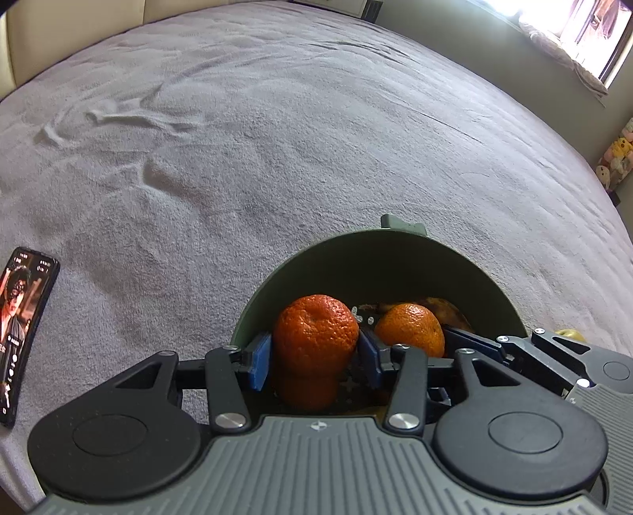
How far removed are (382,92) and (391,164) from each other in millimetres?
262

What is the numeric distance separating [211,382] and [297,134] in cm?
33.5

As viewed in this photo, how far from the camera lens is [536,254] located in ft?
1.15

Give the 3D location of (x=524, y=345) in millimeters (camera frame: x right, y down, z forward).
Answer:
(113, 44, 129)

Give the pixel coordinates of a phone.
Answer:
(24, 329)

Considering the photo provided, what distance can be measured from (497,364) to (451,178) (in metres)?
0.37

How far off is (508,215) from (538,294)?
138mm

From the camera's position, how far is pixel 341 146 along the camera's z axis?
0.35 meters

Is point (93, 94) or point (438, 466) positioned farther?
point (93, 94)

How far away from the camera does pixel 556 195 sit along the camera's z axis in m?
0.51

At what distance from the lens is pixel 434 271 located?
0.20 metres

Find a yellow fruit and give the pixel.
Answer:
(570, 335)

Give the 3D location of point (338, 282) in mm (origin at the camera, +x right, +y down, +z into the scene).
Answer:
(13, 11, 188)

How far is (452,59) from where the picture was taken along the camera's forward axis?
1493 mm

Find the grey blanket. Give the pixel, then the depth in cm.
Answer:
(277, 139), 33.2 cm

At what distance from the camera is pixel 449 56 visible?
1.48 meters

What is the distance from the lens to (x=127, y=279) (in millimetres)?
198

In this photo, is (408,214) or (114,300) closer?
(114,300)

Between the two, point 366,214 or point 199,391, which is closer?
point 199,391

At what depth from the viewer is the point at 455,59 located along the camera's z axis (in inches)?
58.50

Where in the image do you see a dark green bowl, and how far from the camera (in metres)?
(376, 269), 0.195 metres

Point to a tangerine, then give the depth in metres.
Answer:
(315,333), 0.131 metres
